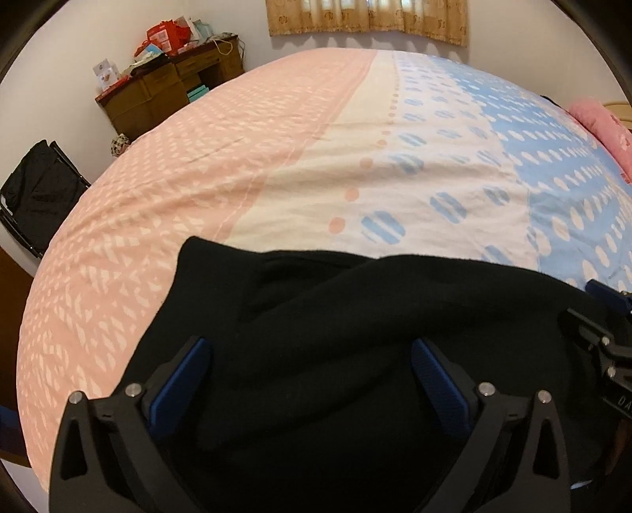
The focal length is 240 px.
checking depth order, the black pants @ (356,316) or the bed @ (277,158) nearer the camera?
black pants

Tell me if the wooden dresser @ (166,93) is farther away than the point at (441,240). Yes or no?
Yes

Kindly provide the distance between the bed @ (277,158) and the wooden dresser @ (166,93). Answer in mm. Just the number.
1559

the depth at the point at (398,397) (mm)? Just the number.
88

